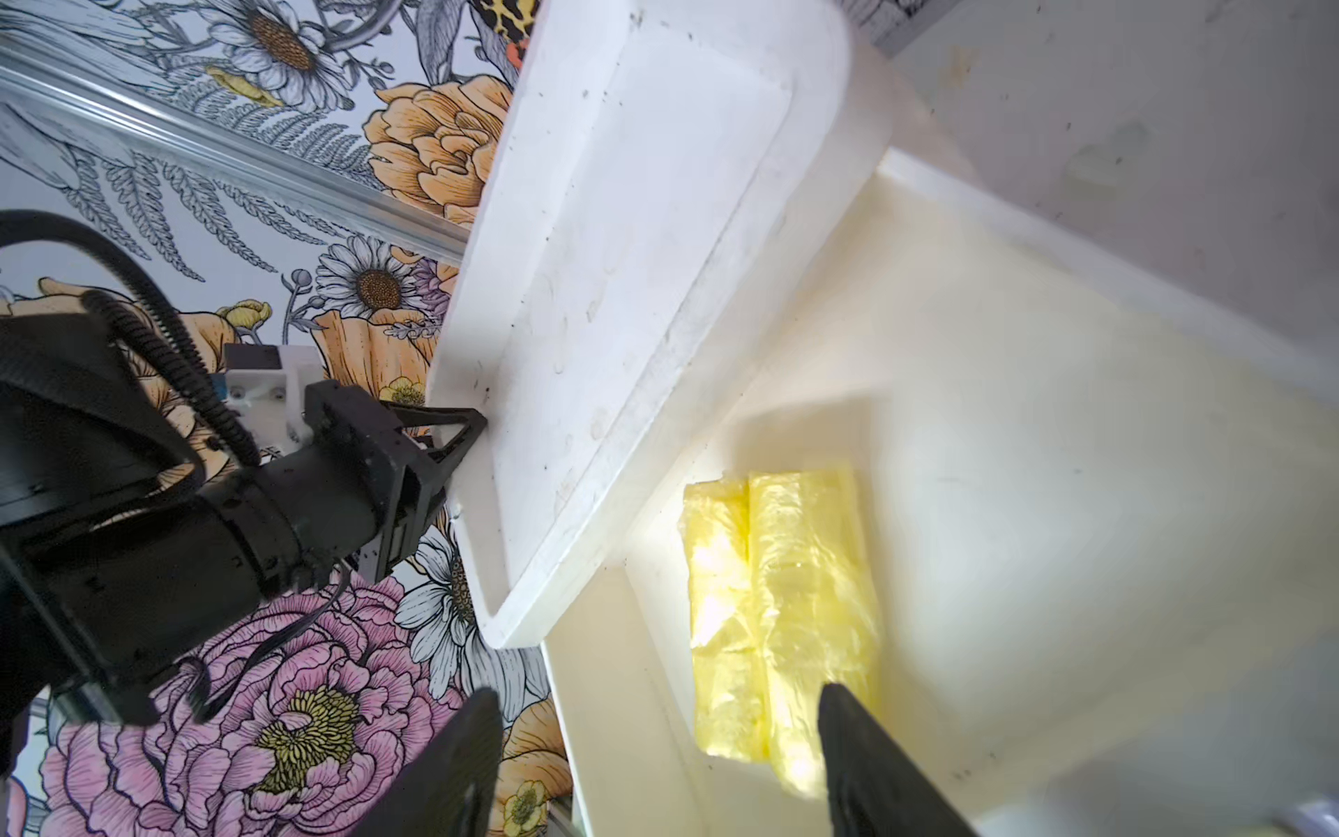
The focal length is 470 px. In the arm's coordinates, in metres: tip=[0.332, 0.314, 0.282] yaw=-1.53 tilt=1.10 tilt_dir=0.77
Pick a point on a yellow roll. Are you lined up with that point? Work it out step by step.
Yellow roll: pixel (816, 602)
Going straight down, the gripper lands at: (911, 655)
Offset right in the image ~ -0.017 m
Offset up in the image ~ 0.016 m
Image right, in the arm's axes = (cos(yaw), sin(yaw)) = (cos(-1.53), sin(-1.53)) = (0.041, -0.999)
Image up, in the arm's axes = (-sin(yaw), cos(yaw)) = (0.999, 0.041)
Move = offset right * image right + offset up * image up = -0.017 * (0.041, -0.999) + 0.016 * (0.999, 0.041) = (0.015, 0.018) m
New position = tip + move = (0.332, 0.314) + (0.015, 0.018) = (0.347, 0.332) m
Length of the move = sqrt(0.015**2 + 0.018**2) = 0.023 m
Lined up (within 0.02 m)? 0.023 >= 0.02, so no
